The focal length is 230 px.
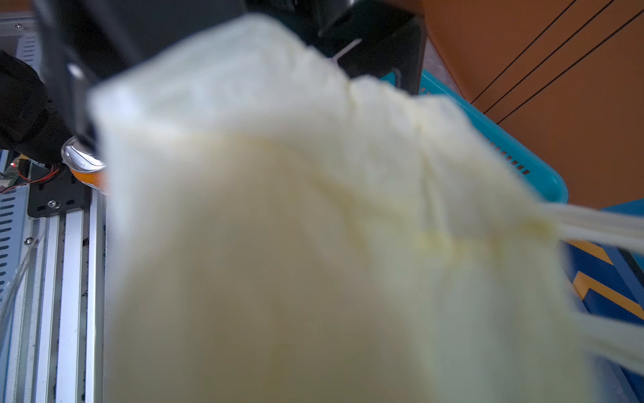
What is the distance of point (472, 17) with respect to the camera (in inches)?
19.05

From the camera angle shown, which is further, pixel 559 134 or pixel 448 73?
pixel 448 73

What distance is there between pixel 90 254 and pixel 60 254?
0.040 metres

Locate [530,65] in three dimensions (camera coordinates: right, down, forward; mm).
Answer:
(390, -220, 407)

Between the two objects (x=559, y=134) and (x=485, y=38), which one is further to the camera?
(x=485, y=38)

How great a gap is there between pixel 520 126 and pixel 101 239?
75.0 centimetres

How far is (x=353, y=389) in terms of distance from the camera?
0.054 meters

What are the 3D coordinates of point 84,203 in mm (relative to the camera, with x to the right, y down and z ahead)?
(-339, 9, 331)

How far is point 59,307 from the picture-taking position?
295 mm

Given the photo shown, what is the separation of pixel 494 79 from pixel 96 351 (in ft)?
2.590

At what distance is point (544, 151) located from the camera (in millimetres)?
418

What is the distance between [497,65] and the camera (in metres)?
0.458

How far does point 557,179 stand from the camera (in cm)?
33.4

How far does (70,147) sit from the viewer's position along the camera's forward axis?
243 millimetres

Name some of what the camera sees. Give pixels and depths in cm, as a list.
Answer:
- orange can (92, 175): 24.4 cm

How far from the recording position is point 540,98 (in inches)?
15.93

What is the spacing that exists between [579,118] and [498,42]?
195mm

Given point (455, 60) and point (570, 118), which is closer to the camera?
point (570, 118)
